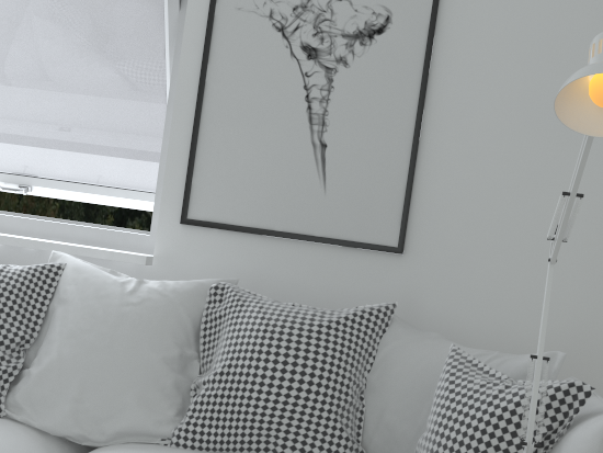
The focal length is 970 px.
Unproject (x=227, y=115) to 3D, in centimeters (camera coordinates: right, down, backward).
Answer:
(-24, -35, -312)

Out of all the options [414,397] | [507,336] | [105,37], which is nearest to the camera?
[414,397]

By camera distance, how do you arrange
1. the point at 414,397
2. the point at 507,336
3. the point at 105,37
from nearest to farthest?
the point at 414,397 < the point at 507,336 < the point at 105,37

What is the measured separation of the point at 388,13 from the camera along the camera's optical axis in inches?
121

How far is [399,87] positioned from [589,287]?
0.84 metres

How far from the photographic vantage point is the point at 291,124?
309cm

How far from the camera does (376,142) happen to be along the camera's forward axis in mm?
3050

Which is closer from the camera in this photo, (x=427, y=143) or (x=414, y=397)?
(x=414, y=397)

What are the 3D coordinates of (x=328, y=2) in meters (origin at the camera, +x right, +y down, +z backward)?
(0.08, -0.70, -3.09)

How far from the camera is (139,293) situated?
2716mm

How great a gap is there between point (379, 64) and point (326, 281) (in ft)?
2.28

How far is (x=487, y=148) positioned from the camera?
9.87 ft

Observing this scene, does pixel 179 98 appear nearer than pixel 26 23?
Yes

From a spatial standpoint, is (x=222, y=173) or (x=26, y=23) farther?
(x=26, y=23)

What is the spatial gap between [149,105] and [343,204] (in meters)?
0.91

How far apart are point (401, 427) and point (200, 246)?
99 centimetres

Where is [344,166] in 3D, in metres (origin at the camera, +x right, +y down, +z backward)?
(0.13, -0.19, -3.06)

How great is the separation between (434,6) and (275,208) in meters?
0.79

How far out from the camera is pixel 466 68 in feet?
9.93

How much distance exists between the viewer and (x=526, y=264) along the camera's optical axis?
2977 mm

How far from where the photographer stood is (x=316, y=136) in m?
3.08

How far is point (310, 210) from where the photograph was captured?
3.07 m

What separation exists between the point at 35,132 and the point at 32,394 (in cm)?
140
